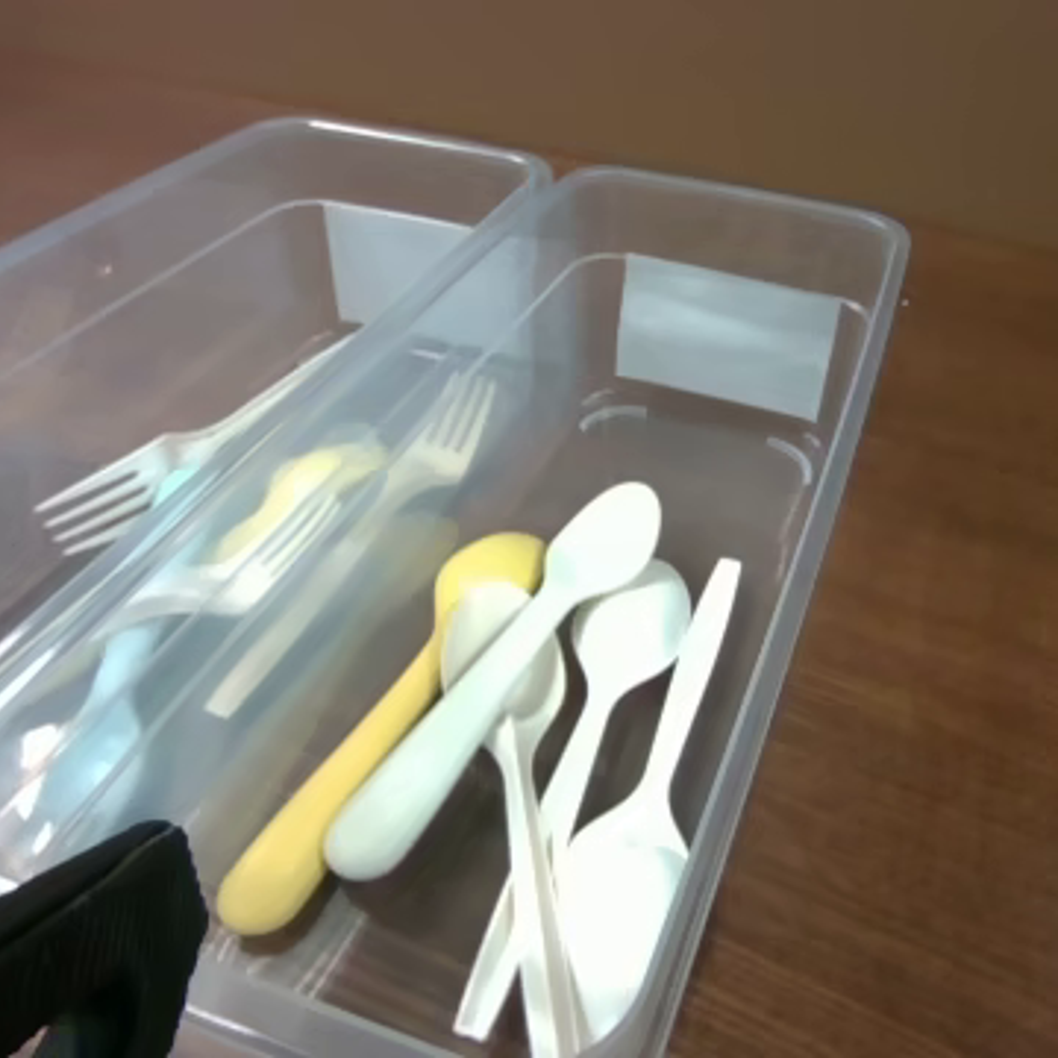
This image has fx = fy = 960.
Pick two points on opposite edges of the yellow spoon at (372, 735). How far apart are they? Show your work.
Actual size ≈ 14.7 cm
Endpoints: (233, 927), (519, 536)
Size in the image = √((519 - 233)² + (927 - 536)²) = 484 px
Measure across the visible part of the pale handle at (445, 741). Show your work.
Actual size ≈ 10.4 cm
Endpoints: (339, 874), (563, 594)
Size in the image = √((563 - 339)² + (874 - 594)²) = 359 px
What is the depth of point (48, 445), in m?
0.332
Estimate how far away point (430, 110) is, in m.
0.660
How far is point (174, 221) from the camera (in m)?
0.357
